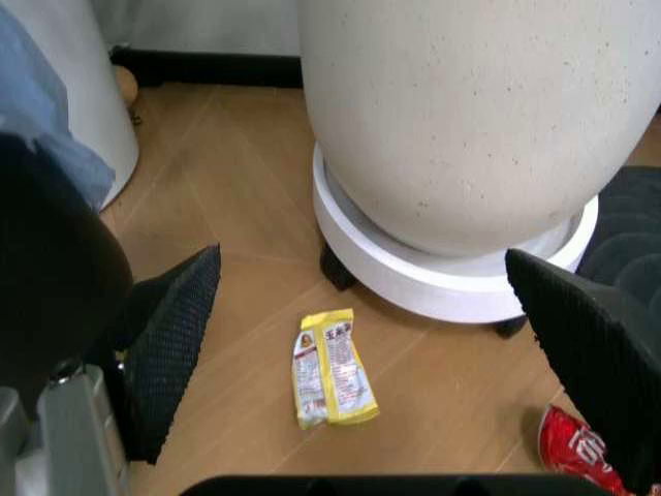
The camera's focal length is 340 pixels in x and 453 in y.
**Question:** I'm curious how wide the yellow packet is. [cm] Reply in plain English.
**Answer:** About 10.1 cm, judging by the image.

